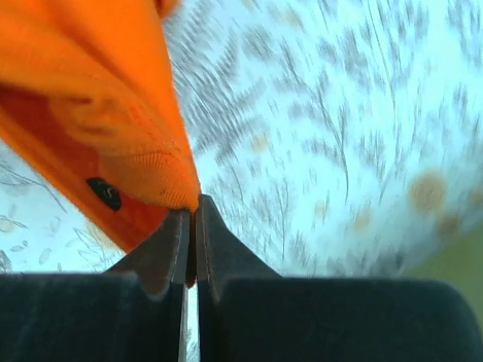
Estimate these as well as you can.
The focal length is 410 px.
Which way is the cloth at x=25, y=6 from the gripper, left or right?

left

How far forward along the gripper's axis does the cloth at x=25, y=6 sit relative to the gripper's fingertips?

111 millimetres

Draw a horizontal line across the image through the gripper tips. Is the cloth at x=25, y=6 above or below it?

above

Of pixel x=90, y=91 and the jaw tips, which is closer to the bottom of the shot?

the jaw tips

